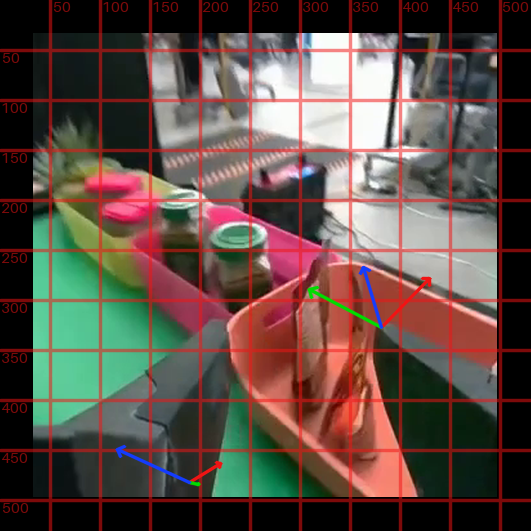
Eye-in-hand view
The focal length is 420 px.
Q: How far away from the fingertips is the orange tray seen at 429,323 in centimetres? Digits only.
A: 23.6
